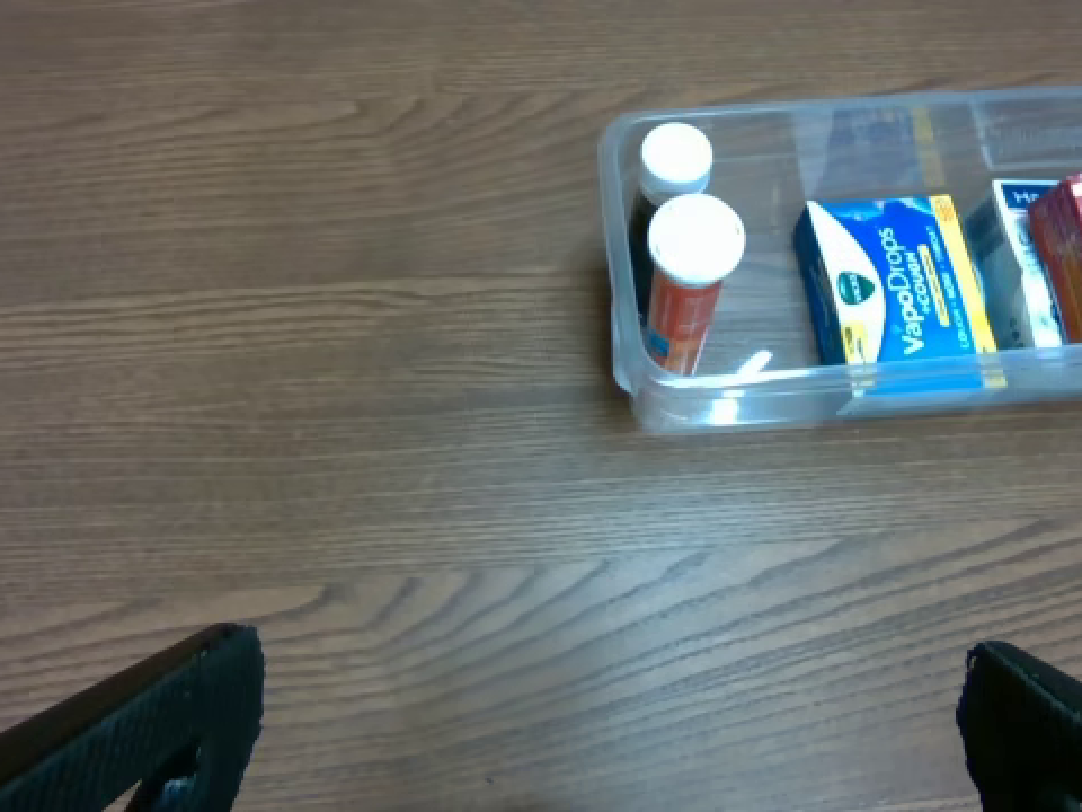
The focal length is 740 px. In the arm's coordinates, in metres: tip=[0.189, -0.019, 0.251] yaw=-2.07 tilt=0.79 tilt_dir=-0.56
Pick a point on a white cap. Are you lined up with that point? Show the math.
White cap: at (693, 233)
Going straight down, the gripper lands at: (574, 664)
Gap right in the image ≈ 0.037 m
Gap up in the image ≈ 0.143 m
Image right, in the arm's axes = (cos(yaw), sin(yaw)) = (cos(-2.07), sin(-2.07)) = (-0.479, -0.878)
Image up, in the arm's axes = (-sin(yaw), cos(yaw)) = (0.878, -0.479)
Move = gap right × image right + gap up × image up = 0.037 × (-0.479, -0.878) + 0.143 × (0.878, -0.479) = (0.108, -0.101) m
Goal = tip + move = (0.189, -0.019) + (0.108, -0.101) = (0.297, -0.120) m
Distance to move = √(0.108² + (-0.101)²) = 0.148 m
Lined up (within 0.02 m)? 0.148 ≥ 0.02, so no
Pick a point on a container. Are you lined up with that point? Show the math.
Container: at (925, 143)
Going straight down, the gripper lands at: (574, 664)
Gap right in the image ≈ 0.166 m
Gap up in the image ≈ 0.242 m
Image right, in the arm's axes = (cos(yaw), sin(yaw)) = (cos(-2.07), sin(-2.07)) = (-0.479, -0.878)
Image up, in the arm's axes = (-sin(yaw), cos(yaw)) = (0.878, -0.479)
Move = gap right × image right + gap up × image up = 0.166 × (-0.479, -0.878) + 0.242 × (0.878, -0.479) = (0.133, -0.262) m
Goal = tip + move = (0.189, -0.019) + (0.133, -0.262) = (0.322, -0.281) m
Distance to move = √(0.133² + (-0.262)²) = 0.294 m
Lined up (within 0.02 m)? 0.294 ≥ 0.02, so no
